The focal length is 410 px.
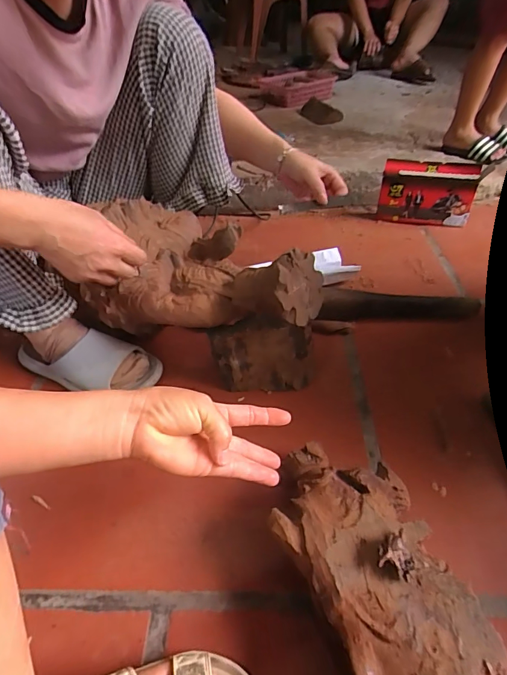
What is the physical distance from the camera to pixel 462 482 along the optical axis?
20.55 inches

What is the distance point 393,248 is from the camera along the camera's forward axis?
937mm

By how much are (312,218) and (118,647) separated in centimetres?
92.9

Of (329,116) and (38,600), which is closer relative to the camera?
(38,600)

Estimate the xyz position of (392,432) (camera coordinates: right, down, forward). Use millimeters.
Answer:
(197, 135, 583)

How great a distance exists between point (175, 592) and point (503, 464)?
430 mm

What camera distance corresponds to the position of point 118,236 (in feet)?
1.44

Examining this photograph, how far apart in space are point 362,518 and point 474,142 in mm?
1263

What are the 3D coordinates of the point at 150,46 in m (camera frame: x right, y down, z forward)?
(-0.137, -0.386, 0.543)

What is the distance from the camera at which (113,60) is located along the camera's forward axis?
0.54m

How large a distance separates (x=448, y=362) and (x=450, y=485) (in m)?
0.22

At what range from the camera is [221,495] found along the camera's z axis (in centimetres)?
50.8

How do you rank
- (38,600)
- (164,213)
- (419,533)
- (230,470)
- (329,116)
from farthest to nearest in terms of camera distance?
(329,116)
(164,213)
(38,600)
(419,533)
(230,470)

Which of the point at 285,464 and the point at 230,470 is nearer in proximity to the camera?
the point at 230,470

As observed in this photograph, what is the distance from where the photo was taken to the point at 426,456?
0.55 metres

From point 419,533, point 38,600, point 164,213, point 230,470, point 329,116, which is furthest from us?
point 329,116

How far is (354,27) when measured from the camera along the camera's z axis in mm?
2151

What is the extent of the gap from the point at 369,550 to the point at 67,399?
0.30m

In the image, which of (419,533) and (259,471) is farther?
(419,533)

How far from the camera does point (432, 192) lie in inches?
37.57

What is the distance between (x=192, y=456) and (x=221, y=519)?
194 millimetres

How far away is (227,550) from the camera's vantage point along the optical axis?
0.47m

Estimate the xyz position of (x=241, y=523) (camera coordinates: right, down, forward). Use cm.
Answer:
(-1.4, 22.1, 48.7)
